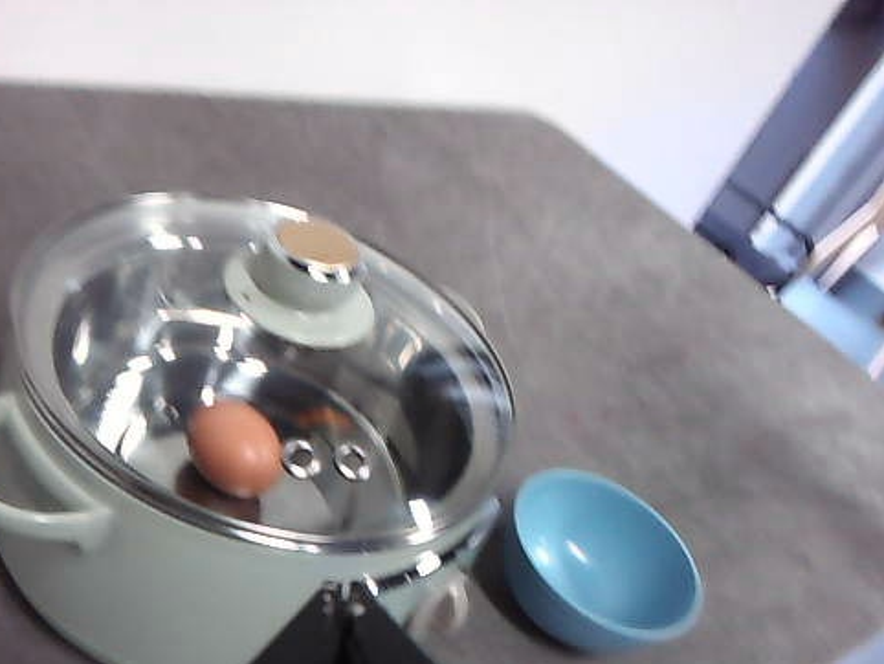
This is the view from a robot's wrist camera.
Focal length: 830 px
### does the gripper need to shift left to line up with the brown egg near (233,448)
yes

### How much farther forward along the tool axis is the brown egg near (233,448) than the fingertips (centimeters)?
Around 27 centimeters forward.

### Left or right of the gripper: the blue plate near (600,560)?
Going by the photo, right.

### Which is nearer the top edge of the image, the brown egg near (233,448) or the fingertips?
The brown egg near (233,448) is nearer the top of the image than the fingertips.

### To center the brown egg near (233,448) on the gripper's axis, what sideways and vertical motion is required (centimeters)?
Aligning the claw with the brown egg near (233,448) in the gripper frame takes 5 centimeters to the left and 8 centimeters down.

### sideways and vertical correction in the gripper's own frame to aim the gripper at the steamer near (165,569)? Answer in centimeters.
Aligning the claw with the steamer near (165,569) in gripper coordinates takes 7 centimeters to the left and 9 centimeters down.

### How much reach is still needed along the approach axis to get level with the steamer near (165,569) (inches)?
Around 7 inches forward.

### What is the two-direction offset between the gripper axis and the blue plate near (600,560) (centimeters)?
It's 16 centimeters to the right and 18 centimeters down.

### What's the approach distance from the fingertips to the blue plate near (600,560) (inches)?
The blue plate near (600,560) is 14 inches ahead.

